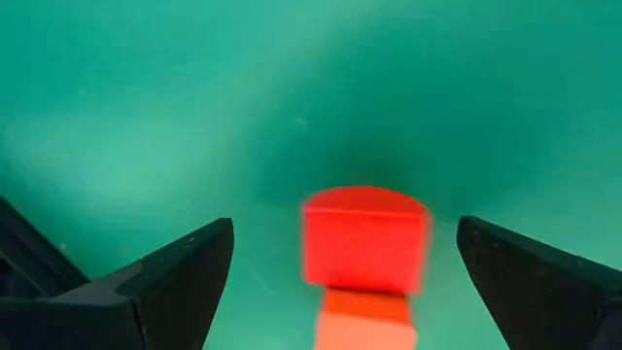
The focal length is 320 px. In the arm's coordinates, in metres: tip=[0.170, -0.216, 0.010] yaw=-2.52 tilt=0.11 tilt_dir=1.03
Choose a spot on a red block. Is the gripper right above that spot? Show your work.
Red block: pixel (365, 223)
Going straight down, the gripper lands at: (342, 232)
Offset right in the picture: about 0.006 m
Offset up in the picture: about 0.012 m
Picture right, in the arm's axes = (cos(yaw), sin(yaw)) = (cos(-2.52), sin(-2.52)) = (-0.813, -0.582)
Picture up, in the arm's axes = (-sin(yaw), cos(yaw)) = (0.582, -0.813)
Move = offset right * picture right + offset up * picture up = 0.006 * (-0.813, -0.582) + 0.012 * (0.582, -0.813) = (0.002, -0.013) m
Target = tip + move = (0.170, -0.216) + (0.002, -0.013) = (0.172, -0.229) m
Length of the move = sqrt(0.002^2 + (-0.013)^2) = 0.013 m
Lined up (within 0.02 m)? 0.013 < 0.02, so yes
